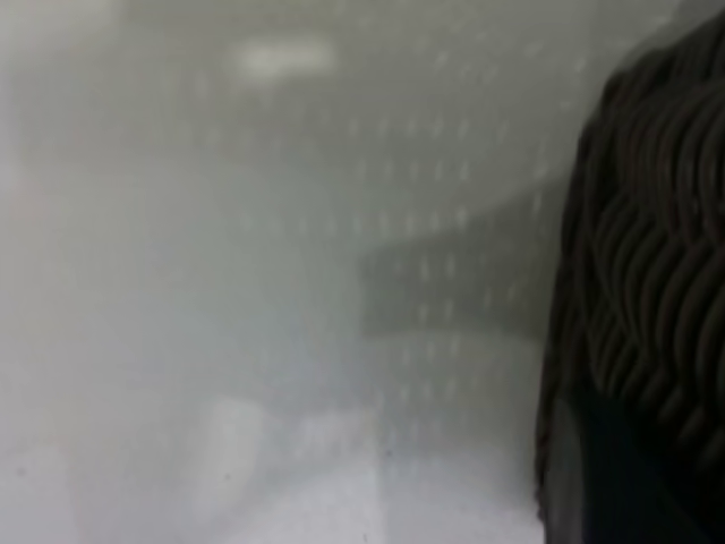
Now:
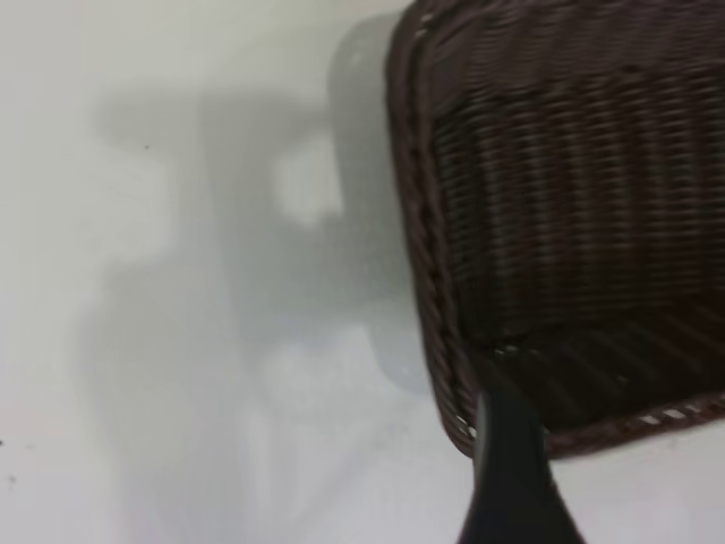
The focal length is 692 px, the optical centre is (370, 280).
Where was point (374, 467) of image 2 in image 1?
out of view
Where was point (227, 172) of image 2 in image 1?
[109, 58]
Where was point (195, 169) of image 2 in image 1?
[15, 32]
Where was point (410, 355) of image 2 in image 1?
[446, 483]
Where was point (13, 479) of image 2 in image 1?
out of view
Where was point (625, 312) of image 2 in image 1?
out of view
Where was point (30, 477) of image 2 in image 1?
out of view
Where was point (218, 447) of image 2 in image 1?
out of view
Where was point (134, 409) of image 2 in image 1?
out of view
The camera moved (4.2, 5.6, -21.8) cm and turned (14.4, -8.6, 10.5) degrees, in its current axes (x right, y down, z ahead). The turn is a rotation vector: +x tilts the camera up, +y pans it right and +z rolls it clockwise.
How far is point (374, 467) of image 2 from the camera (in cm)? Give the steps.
In image 1: out of view, so can't triangulate
Depth by eye ≈ 39.9 cm
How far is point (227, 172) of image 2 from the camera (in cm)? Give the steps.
In image 1: (109, 58)
Lens distortion: small
Without the rotation = (109, 58) rotated by (-14.4, 8.6, -10.5) degrees = (212, 281)
Parallax in y = 281 - 172 = 109 px
Pixels from centre = 281 - 280 = 1 px
Depth = (focal length · move down - pixels from centre · move ahead) / parallax = (692 · 5.6 - 1 · (-21.8)) / 109 = (3875.2 - (-21.8)) / 109 = 3897 / 109 = 35.8 cm
